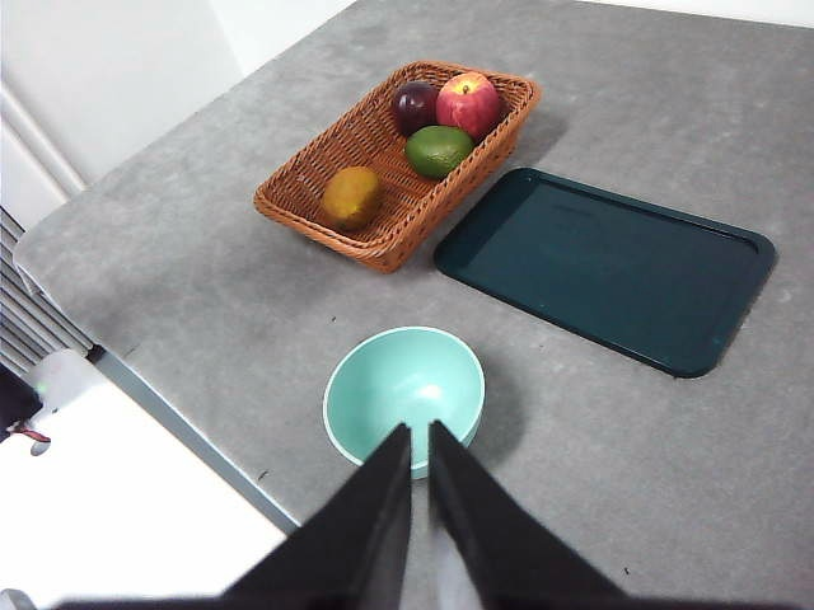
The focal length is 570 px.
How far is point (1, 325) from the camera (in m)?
1.409
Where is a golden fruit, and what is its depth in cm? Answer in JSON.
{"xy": [352, 196], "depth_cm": 57.1}
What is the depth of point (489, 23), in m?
0.855
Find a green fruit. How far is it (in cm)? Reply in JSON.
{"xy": [439, 150], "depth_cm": 58.8}
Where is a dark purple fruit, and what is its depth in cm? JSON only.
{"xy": [412, 104], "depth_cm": 63.1}
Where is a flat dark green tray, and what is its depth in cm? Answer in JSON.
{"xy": [609, 267], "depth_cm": 51.1}
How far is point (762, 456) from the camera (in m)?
0.385
